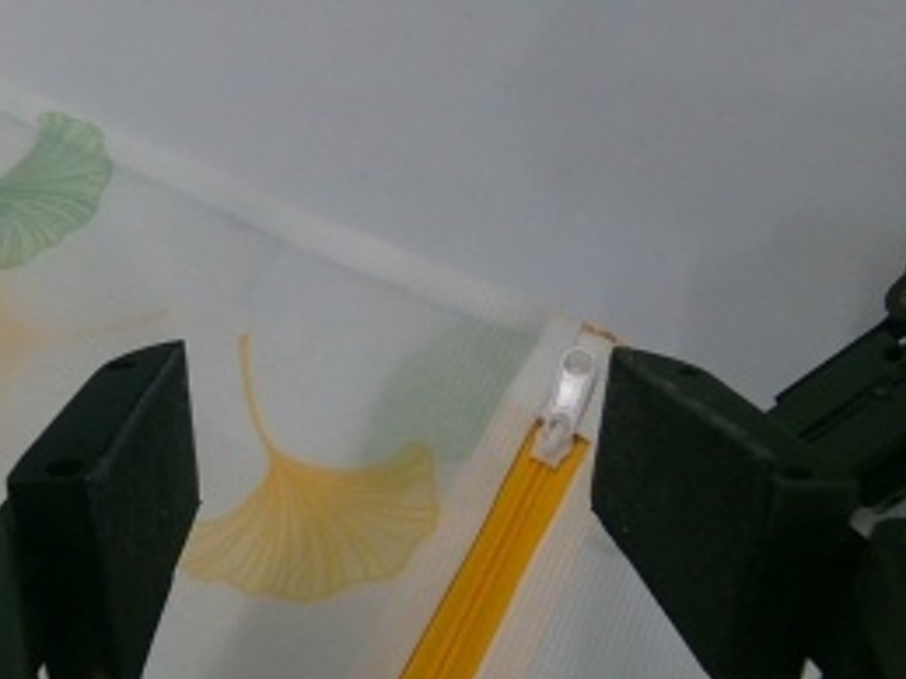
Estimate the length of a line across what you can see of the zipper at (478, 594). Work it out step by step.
Real size ~ 1.1 cm
Edges: (453, 582), (506, 608)
Apparent size = sqrt((506 - 453)**2 + (608 - 582)**2) = 59 px
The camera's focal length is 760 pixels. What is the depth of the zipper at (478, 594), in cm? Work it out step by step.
Distance from the camera = focal length * real size / apparent size = 760 * 1.1 / 59 = 14.2 cm
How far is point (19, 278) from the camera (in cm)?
17.8
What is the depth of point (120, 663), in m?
0.08
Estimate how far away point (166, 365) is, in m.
0.10
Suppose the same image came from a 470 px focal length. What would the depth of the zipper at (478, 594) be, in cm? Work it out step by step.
Distance from the camera = focal length * real size / apparent size = 470 * 1.1 / 59 = 8.8 cm
